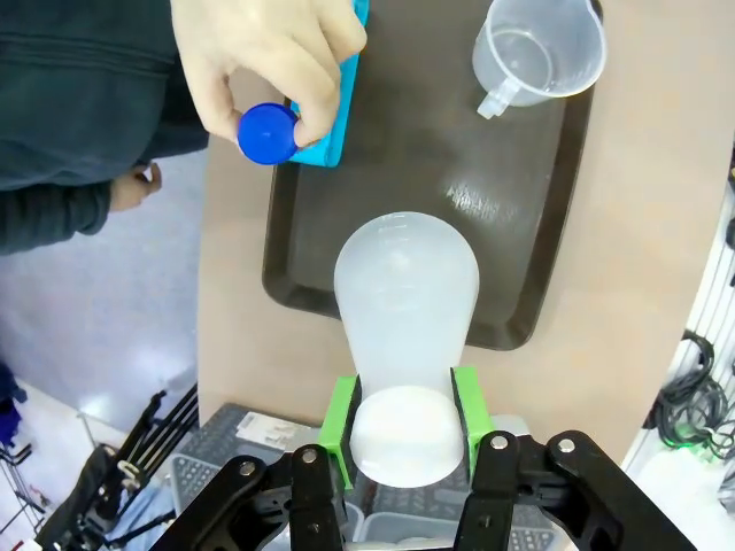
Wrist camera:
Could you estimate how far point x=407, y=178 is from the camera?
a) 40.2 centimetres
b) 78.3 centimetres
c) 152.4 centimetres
a
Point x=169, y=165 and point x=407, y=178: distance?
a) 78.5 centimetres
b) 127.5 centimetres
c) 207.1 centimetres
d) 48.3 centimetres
b
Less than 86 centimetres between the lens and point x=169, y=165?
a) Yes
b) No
b
